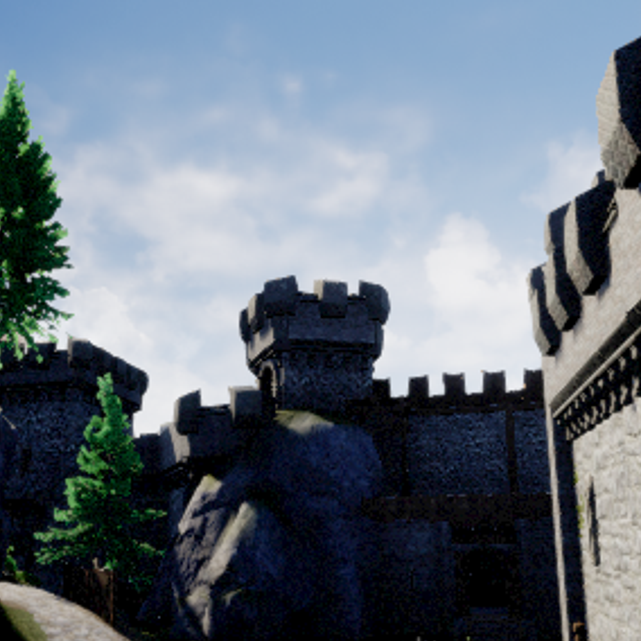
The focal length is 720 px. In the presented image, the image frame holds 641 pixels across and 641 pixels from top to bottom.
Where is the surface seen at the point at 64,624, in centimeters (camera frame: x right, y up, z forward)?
(-934, -1107, 2397)

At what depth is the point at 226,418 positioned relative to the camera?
35870 millimetres

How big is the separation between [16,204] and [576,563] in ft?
71.9

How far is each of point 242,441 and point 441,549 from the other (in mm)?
10785

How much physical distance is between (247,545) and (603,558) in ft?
48.7

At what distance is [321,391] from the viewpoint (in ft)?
124

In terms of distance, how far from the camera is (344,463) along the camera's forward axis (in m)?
32.8

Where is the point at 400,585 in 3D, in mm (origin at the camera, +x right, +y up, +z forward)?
(3333, -11568, 30458)

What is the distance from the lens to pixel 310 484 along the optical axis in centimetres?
3213

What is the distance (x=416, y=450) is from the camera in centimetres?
3888

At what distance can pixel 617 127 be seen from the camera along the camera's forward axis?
1302cm

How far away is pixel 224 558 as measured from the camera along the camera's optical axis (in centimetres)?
2946

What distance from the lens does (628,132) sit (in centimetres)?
1275

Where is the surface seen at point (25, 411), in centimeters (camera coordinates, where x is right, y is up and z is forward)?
(-2053, -644, 4739)

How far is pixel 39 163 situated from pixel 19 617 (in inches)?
649

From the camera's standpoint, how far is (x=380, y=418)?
3967 cm

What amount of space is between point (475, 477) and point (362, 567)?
10207mm
